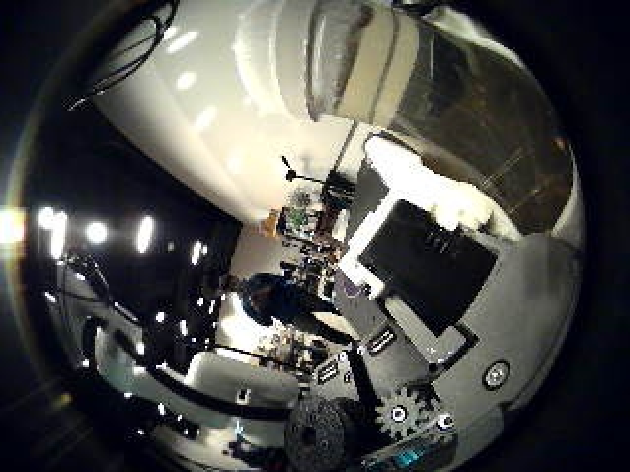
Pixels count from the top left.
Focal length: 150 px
How far from the camera would you say point (x=226, y=180) is? 6.5ft
Measure point (x=236, y=241) to point (x=245, y=188), straight line. 12.7ft
Could you check which is nearer to the camera, point (x=236, y=241) or point (x=188, y=135)? Point (x=188, y=135)
Tell me how far into the scene point (x=245, y=188) sits, measured from the camera. 7.0ft
From the camera, how far is point (x=269, y=241)? 17.9ft
Can you estimate how far point (x=269, y=241) is from point (x=226, y=180)? 12.0ft
